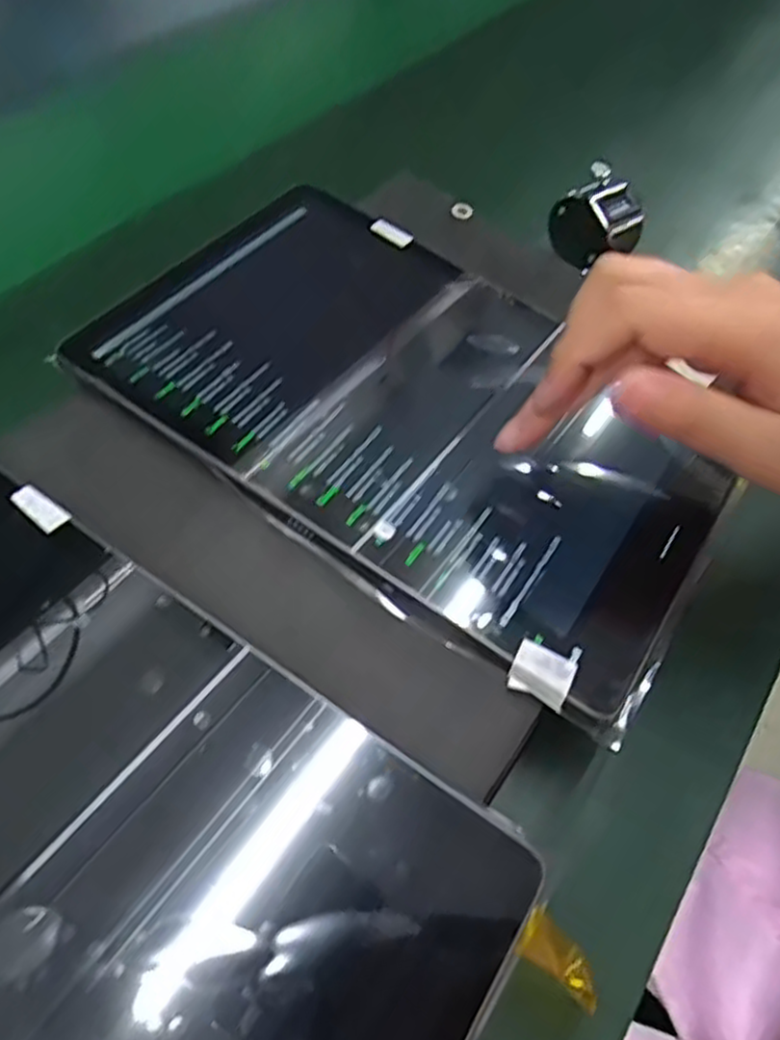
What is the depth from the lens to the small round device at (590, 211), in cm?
40.4
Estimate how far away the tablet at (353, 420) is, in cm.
31.2
